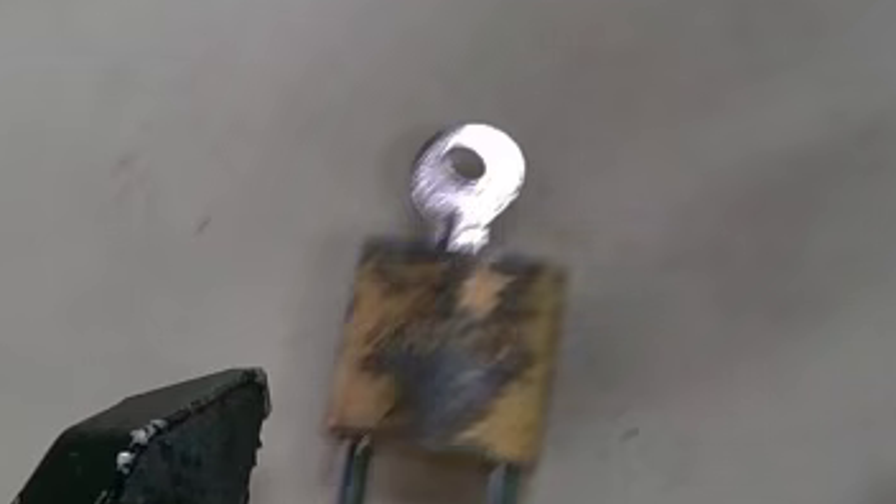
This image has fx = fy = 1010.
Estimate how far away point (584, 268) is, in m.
0.12
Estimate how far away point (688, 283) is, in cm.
11.7
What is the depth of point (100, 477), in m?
0.07
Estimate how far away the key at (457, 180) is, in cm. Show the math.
True size ~ 1.2 cm
Opposite edges: (419, 155), (504, 211)
Size in the image = sqrt((504 - 419)**2 + (211 - 155)**2) = 102 px
Distance from the camera = focal length * true size / size in the image = 1010 * 1.2 / 102 = 11.9 cm
